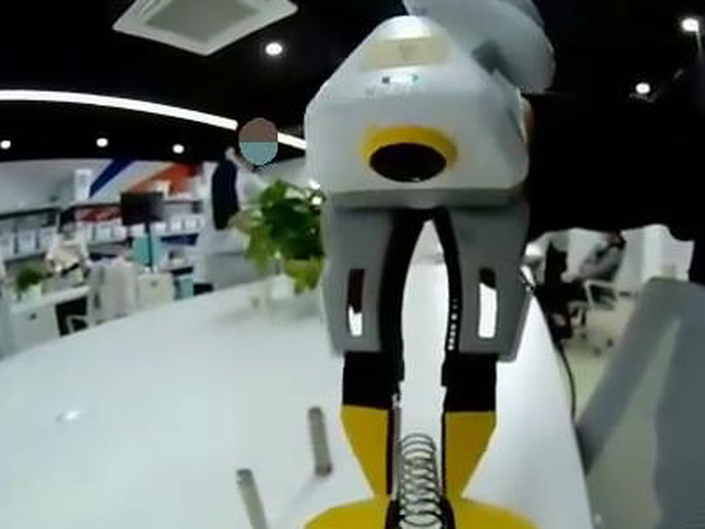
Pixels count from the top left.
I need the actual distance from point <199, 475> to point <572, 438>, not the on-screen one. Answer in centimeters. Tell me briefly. roughly 34.0cm
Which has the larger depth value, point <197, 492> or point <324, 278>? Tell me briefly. That's point <197, 492>.
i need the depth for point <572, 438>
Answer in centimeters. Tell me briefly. Depth: 26.9cm.
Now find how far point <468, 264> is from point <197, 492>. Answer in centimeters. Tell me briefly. Straight line: 26.9cm.
